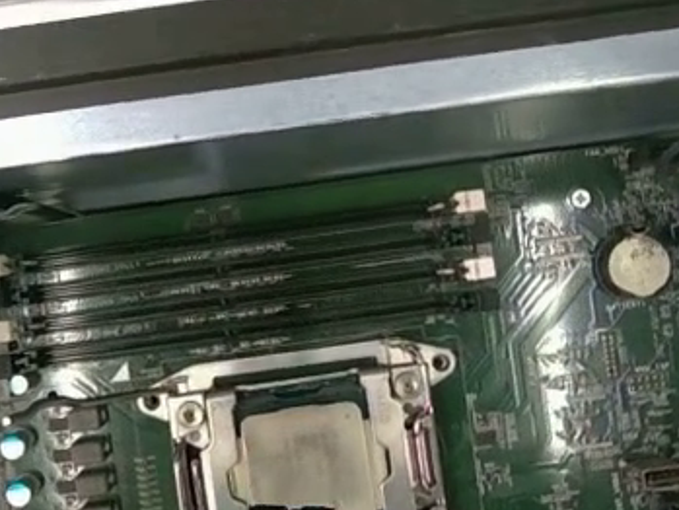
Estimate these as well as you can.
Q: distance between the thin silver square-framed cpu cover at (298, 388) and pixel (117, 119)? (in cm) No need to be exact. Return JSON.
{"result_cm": 16}
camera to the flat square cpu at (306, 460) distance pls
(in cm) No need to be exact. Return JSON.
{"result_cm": 24}
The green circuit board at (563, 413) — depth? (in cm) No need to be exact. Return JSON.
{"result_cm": 26}
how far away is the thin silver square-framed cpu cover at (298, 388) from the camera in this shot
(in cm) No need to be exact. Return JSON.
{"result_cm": 25}
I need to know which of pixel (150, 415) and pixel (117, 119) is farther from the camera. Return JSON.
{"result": "pixel (150, 415)"}
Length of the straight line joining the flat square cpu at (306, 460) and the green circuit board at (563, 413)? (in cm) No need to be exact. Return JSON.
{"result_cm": 8}
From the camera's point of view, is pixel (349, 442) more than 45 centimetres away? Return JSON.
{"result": false}
